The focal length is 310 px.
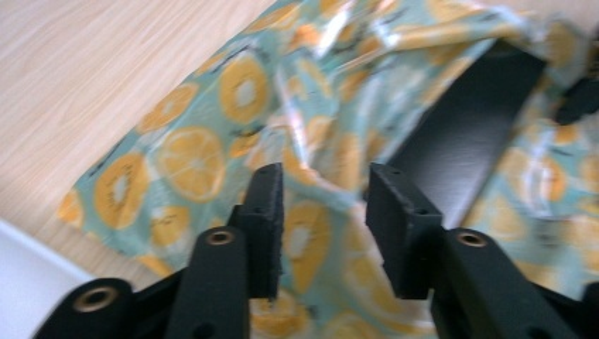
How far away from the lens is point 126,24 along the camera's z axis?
0.976ft

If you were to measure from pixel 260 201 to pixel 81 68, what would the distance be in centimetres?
28.2

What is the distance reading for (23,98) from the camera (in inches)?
10.00

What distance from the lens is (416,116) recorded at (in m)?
0.240

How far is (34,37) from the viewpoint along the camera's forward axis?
285 mm

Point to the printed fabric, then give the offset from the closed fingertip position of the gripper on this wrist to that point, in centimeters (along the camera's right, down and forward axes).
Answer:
[191,154], offset (-7.9, -1.7, 8.4)

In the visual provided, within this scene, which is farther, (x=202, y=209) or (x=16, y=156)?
(x=16, y=156)

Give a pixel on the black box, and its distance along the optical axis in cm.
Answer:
(466, 141), 23.9 cm

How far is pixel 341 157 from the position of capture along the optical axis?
0.217 metres

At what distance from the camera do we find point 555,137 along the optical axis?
24.7 centimetres

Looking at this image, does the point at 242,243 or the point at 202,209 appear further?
the point at 202,209

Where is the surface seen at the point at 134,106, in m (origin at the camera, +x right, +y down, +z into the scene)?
(-0.138, -0.053, 0.255)

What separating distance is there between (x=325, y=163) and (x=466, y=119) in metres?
0.126

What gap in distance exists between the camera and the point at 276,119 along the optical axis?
227 millimetres

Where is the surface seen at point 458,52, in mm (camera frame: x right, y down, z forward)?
(130, -96, 250)

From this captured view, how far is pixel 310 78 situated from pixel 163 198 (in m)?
0.136

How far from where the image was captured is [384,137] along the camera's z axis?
0.759ft

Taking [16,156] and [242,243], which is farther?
[16,156]

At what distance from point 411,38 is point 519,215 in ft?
0.508
